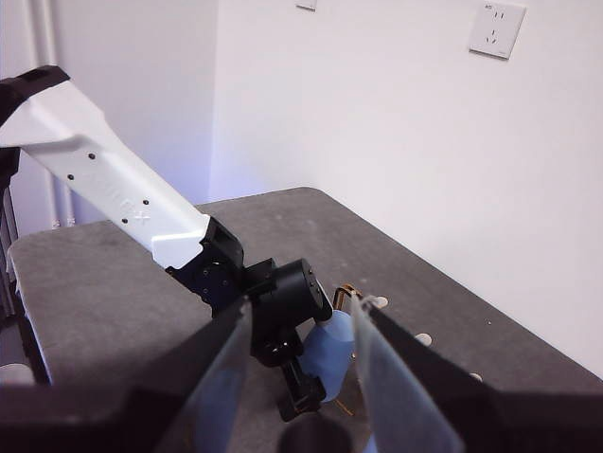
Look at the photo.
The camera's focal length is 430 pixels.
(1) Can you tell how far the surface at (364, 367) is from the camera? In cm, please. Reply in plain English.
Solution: The camera sees the surface at (364, 367) at a depth of 11.5 centimetres.
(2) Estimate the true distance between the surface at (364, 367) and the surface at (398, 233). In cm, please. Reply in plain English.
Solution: As the crow flies, the surface at (364, 367) to the surface at (398, 233) is 93.9 centimetres.
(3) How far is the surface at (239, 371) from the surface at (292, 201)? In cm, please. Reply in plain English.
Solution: The direct distance between the surface at (239, 371) and the surface at (292, 201) works out to 102.5 centimetres.
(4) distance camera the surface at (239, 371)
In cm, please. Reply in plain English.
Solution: Along the camera's viewing axis, the surface at (239, 371) is 11.0 centimetres out.
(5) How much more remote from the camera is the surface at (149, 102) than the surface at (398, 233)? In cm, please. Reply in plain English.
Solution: The surface at (149, 102) is more remote from the camera than the surface at (398, 233) by 34.4 centimetres.
